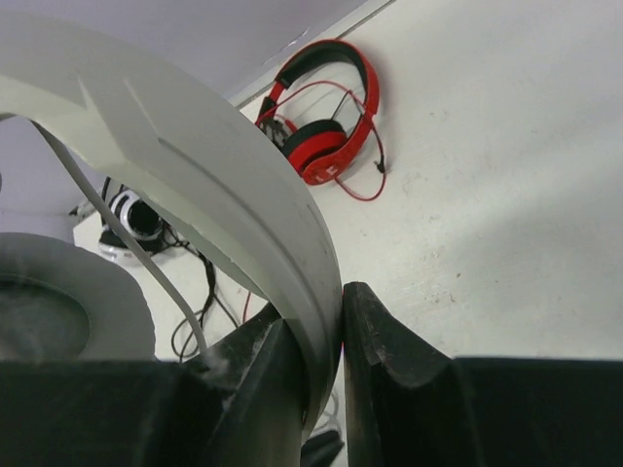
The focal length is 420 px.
**Length of the straight line joining point [311, 67] and point [319, 365] (mm)?**
~564 millimetres

**Of the two, point [473, 136] and point [201, 62], which one is farther back?**
point [201, 62]

**I'd like the distance from the camera to point [75, 49]. In mm, please.**
~83 millimetres

**Of the two, point [400, 126] and point [319, 365], which one is farther back?**
point [400, 126]

